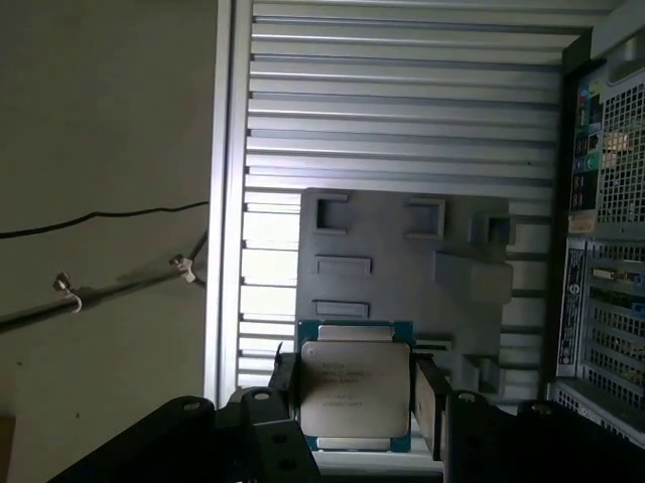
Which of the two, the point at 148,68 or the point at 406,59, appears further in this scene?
the point at 148,68

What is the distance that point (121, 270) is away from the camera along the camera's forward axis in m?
1.257

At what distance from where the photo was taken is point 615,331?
35.0 cm

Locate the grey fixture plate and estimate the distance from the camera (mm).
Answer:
(403,262), 416 mm

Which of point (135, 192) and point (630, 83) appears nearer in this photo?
point (630, 83)

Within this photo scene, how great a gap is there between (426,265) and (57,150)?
1.297m

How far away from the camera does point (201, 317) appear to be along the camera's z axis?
4.117 ft

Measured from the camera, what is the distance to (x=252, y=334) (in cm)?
43.4

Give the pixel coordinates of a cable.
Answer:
(102, 214)

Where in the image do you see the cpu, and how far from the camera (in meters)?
(355,386), 0.156 meters

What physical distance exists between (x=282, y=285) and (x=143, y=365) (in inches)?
41.51

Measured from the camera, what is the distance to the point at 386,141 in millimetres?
419

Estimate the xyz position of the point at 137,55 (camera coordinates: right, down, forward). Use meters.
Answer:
(-0.581, -0.597, 1.234)

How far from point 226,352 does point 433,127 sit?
328mm

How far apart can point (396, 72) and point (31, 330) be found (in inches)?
55.41

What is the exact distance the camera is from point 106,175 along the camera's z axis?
124.4 centimetres

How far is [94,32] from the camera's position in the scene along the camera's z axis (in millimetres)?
1235

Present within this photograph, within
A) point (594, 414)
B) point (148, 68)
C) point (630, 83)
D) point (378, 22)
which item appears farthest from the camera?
point (148, 68)

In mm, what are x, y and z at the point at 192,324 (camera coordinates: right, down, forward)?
(-413, 248, 1257)

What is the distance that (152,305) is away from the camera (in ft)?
4.129
